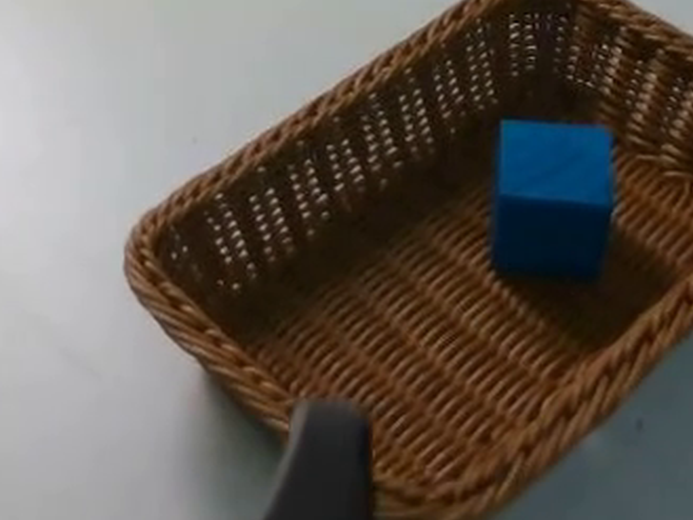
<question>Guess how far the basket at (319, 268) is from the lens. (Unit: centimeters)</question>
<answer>61.8</answer>
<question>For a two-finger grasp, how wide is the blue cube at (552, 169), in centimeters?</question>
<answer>5.2</answer>
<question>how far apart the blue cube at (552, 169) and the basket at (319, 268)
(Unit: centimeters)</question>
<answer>12.1</answer>
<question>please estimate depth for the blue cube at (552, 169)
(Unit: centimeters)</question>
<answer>58.7</answer>
